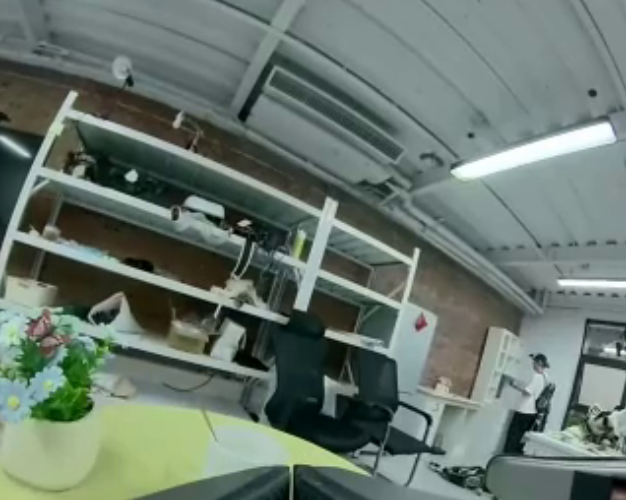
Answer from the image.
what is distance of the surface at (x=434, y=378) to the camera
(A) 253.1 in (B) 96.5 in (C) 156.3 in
(C) 156.3 in

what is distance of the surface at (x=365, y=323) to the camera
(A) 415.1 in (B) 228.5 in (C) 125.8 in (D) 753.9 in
(C) 125.8 in

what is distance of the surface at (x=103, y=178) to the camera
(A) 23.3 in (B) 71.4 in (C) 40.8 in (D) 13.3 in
(B) 71.4 in

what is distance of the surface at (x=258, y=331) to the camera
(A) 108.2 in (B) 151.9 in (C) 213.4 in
(A) 108.2 in

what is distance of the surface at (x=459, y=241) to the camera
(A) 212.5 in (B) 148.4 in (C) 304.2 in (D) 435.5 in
(B) 148.4 in

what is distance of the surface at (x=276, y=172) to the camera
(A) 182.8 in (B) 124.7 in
(B) 124.7 in

